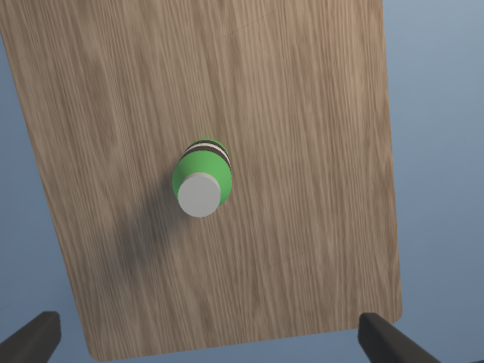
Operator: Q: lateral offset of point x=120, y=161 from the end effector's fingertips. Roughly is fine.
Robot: left: 9 centimeters
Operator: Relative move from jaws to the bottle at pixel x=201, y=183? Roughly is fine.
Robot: left: 1 centimeter / up: 2 centimeters / forward: 15 centimeters
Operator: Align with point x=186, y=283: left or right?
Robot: left
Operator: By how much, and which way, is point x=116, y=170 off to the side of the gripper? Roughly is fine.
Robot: left: 10 centimeters
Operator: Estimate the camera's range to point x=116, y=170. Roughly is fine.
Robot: 41 centimeters
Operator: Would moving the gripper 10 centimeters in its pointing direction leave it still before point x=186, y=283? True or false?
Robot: true
